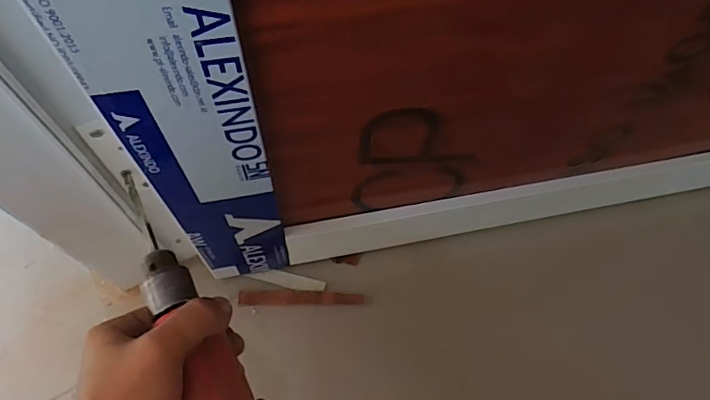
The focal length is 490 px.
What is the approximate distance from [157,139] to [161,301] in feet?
0.350

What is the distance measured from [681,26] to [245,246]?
0.386m

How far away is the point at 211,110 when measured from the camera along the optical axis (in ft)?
0.914

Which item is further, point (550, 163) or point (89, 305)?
point (89, 305)

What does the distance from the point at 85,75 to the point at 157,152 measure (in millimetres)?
75

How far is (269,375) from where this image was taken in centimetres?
69.7

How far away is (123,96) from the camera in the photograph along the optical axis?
25.4 centimetres

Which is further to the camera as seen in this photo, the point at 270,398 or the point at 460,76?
the point at 270,398

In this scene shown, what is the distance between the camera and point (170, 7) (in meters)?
0.212

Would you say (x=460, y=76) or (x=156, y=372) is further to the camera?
(x=460, y=76)

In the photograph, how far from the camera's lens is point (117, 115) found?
0.267 metres

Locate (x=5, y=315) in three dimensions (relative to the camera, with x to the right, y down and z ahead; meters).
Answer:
(-0.388, 0.128, 0.540)

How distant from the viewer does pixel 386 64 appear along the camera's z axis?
12.05 inches

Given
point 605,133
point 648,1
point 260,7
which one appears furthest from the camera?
point 605,133

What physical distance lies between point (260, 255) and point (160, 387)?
238mm

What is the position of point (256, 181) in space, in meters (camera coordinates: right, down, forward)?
(-0.073, -0.013, 0.361)

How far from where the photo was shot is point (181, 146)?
30.2cm

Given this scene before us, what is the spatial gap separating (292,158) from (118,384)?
197 millimetres

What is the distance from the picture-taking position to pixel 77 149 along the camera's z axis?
32.8 cm

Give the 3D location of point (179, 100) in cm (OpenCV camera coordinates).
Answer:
(-9.5, -5.4, 26.5)

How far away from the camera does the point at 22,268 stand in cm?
56.2

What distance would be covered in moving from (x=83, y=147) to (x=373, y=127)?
0.200 m

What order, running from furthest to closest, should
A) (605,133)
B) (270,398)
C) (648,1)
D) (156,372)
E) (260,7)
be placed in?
(270,398)
(605,133)
(648,1)
(156,372)
(260,7)
